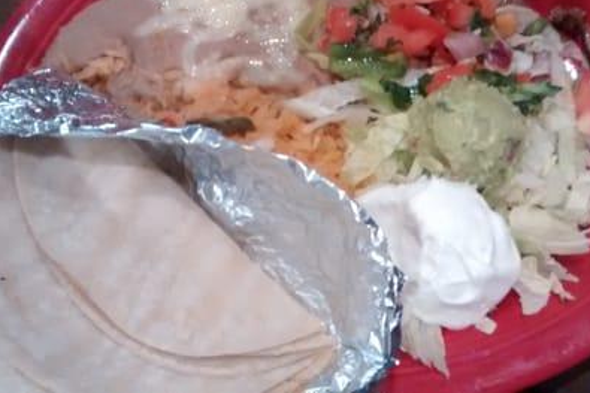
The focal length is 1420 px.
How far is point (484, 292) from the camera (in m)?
0.550
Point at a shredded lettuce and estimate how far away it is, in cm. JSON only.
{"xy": [326, 99], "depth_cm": 60.3}
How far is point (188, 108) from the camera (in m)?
0.602
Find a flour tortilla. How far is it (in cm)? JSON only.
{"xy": [150, 253], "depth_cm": 50.4}
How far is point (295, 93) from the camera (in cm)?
61.1
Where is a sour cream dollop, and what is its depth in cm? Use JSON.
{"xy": [445, 248], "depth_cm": 54.4}
